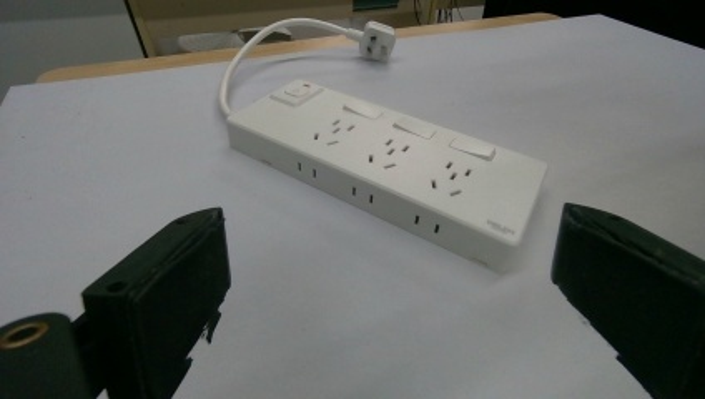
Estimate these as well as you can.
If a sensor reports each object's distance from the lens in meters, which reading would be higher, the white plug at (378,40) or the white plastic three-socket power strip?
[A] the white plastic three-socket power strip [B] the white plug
B
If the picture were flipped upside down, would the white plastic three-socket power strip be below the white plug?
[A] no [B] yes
A
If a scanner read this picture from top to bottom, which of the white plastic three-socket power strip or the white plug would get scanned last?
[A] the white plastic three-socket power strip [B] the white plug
A
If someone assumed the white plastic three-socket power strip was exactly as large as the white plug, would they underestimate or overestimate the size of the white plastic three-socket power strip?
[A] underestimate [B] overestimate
A
